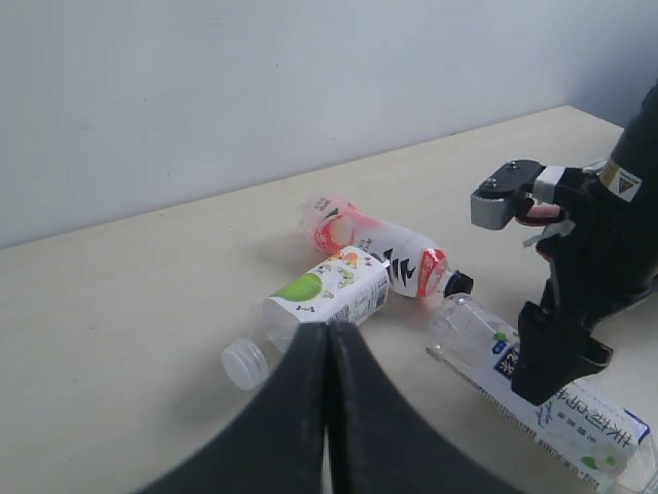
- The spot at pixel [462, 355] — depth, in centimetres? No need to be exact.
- ~43 cm
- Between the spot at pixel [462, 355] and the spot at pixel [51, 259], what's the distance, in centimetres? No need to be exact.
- ~45 cm
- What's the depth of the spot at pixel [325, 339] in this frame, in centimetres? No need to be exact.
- ~10 cm
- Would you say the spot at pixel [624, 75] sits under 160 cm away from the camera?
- yes
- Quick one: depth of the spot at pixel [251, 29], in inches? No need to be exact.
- ~23 in
